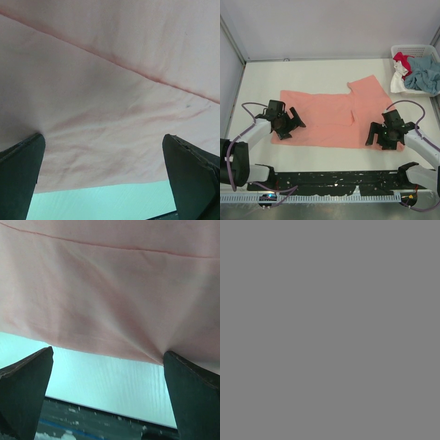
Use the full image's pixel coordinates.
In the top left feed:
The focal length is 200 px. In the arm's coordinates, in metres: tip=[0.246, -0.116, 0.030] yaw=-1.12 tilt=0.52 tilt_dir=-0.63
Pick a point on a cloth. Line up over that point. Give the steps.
Cloth: pixel (107, 92)
Going straight down, the gripper lands at: (94, 121)
Gap right in the image ≈ 0.012 m
Gap up in the image ≈ 0.024 m
Image right, in the arm's axes = (cos(yaw), sin(yaw)) = (cos(-1.12), sin(-1.12)) = (0.436, -0.900)
Image up, in the arm's axes = (-sin(yaw), cos(yaw)) = (0.900, 0.436)
Move = gap right * image right + gap up * image up = 0.012 * (0.436, -0.900) + 0.024 * (0.900, 0.436) = (0.027, 0.000) m
Goal = tip + move = (0.246, -0.116) + (0.027, 0.000) = (0.273, -0.116) m
Distance to move = sqrt(0.027^2 + 0.000^2) = 0.027 m
Already lined up (within 0.02 m)? 0.027 >= 0.02, so no
